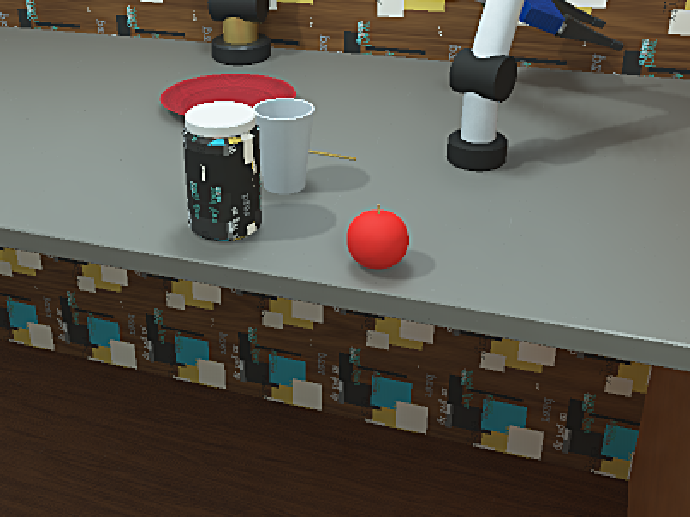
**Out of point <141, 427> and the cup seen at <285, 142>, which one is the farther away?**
point <141, 427>

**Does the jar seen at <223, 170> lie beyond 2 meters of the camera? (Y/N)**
N

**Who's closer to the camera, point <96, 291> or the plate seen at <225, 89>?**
the plate seen at <225, 89>

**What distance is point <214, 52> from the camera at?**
1.61 meters

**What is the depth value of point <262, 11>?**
1.59 meters

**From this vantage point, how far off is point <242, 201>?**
1.01 meters

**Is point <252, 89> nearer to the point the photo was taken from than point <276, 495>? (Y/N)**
Y

